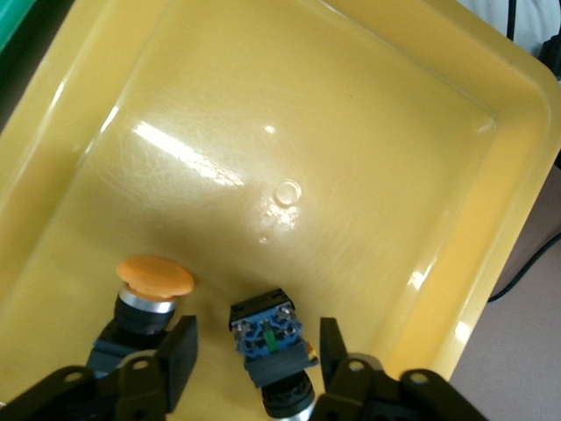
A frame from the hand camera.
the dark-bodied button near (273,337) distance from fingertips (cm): 2.1
